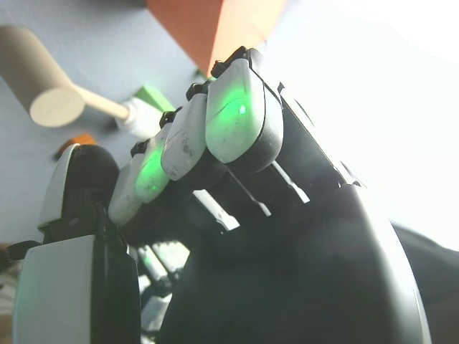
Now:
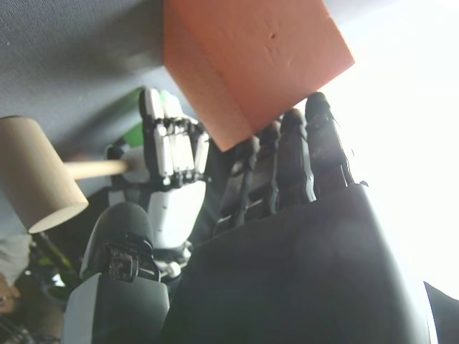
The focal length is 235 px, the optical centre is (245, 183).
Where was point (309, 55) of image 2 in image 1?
out of view
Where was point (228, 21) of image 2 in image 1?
out of view
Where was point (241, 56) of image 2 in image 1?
out of view
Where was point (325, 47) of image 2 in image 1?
out of view
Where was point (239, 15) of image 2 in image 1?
out of view
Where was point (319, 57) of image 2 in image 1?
out of view
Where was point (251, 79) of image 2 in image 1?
out of view
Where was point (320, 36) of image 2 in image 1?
out of view
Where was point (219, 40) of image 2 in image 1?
out of view
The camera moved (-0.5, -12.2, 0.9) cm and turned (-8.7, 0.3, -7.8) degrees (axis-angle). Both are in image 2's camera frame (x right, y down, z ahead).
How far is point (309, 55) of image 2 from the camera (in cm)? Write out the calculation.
Match in image 1: out of view, so can't triangulate
Estimated depth ≈ 16.9 cm
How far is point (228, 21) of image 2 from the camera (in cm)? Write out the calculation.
Match in image 1: out of view, so can't triangulate
Estimated depth ≈ 15.2 cm
